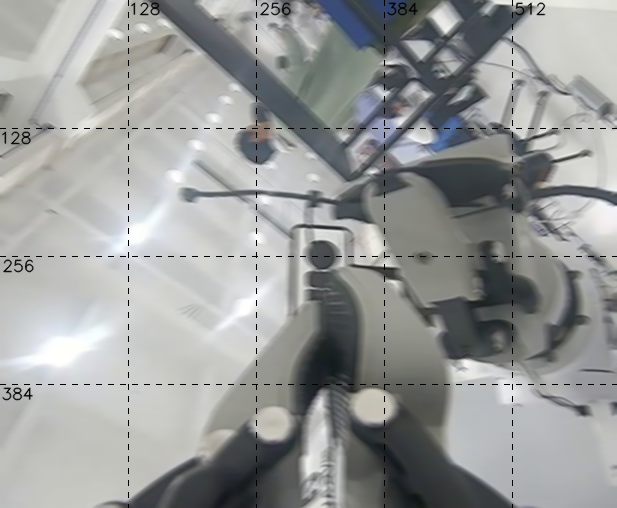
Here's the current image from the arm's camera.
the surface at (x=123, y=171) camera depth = 5.11 m
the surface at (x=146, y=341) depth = 4.01 m
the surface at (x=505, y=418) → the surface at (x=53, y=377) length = 3.74 m
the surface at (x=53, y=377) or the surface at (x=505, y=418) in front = the surface at (x=505, y=418)
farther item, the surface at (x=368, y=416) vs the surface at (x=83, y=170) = the surface at (x=83, y=170)
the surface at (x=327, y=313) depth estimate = 0.12 m
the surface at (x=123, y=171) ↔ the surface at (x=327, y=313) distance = 5.47 m
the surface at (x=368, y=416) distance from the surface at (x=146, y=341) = 4.24 m
